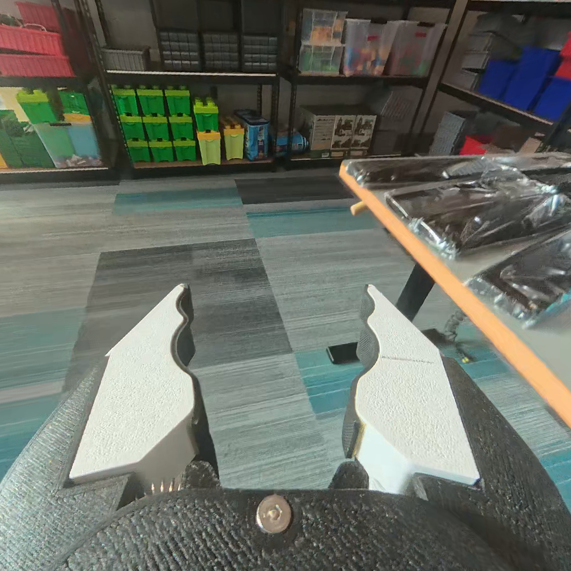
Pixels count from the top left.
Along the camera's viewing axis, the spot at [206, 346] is 4.2 feet out.
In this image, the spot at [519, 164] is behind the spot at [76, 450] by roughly 2.4 feet.
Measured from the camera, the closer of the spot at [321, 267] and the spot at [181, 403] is the spot at [181, 403].
